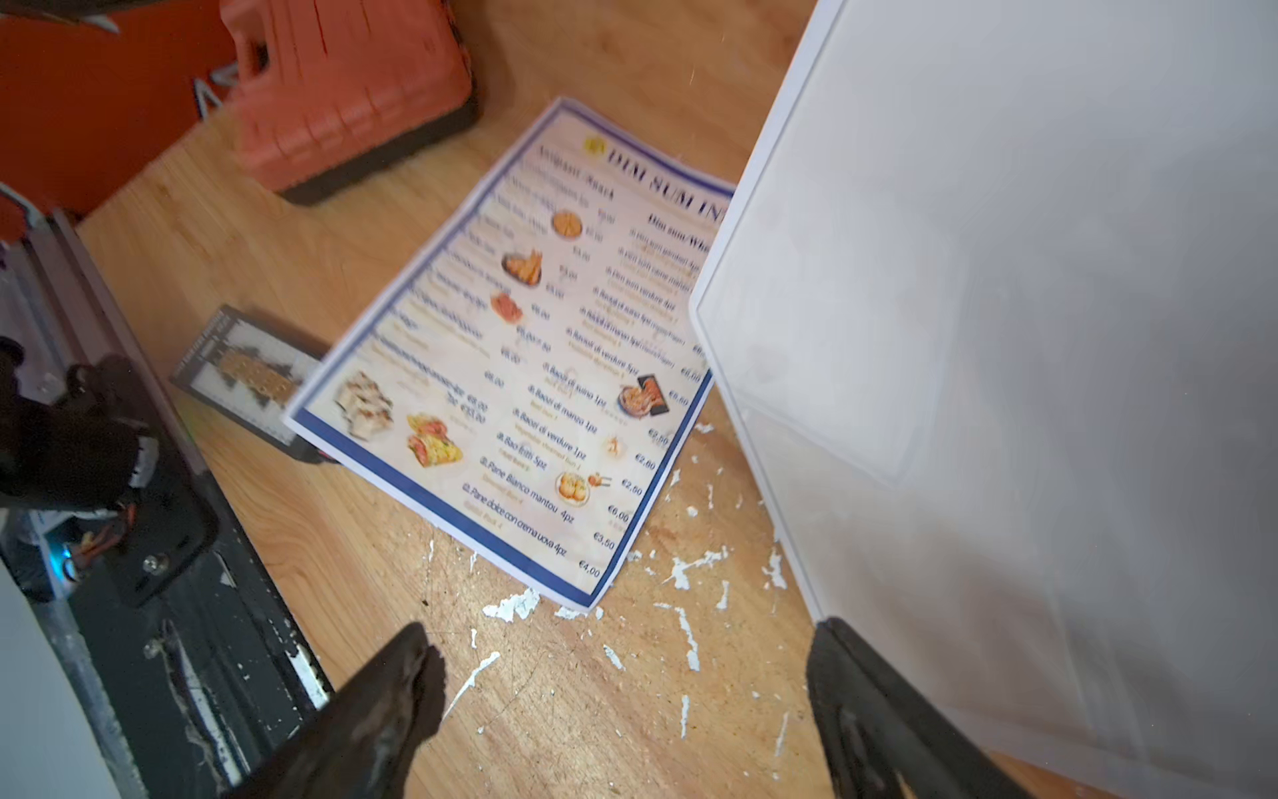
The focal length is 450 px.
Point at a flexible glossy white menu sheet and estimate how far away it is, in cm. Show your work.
Position in the image: (508, 395)
Opposite edges: (431, 521), (669, 158)
Size in the image = √((669 - 431)² + (521 - 158)²) = 434 px
Real size ≈ 31.0 cm
Depth = focal length · real size / size in the image = 450 · 31.0 / 434 = 32.1 cm
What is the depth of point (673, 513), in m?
0.28
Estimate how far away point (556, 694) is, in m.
0.26
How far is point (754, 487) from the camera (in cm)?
27.7
